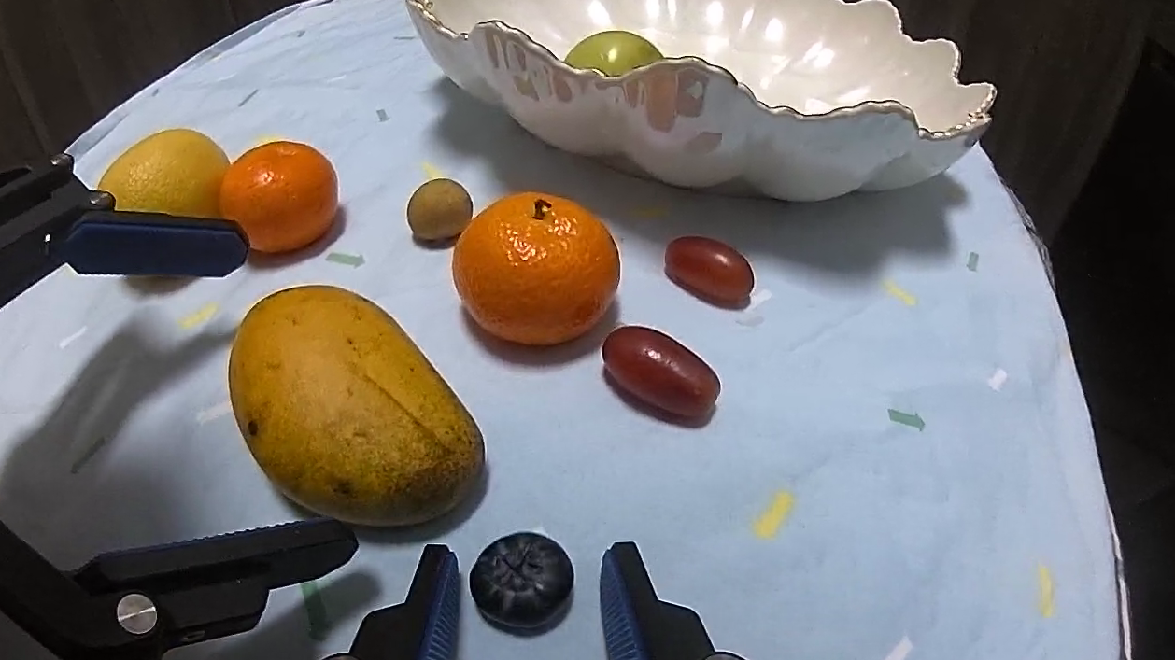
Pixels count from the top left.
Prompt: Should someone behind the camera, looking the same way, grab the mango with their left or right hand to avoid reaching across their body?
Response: Left

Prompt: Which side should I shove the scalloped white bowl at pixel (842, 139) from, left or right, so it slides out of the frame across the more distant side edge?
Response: Right

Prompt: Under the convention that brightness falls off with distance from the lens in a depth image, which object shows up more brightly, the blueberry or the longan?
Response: The blueberry

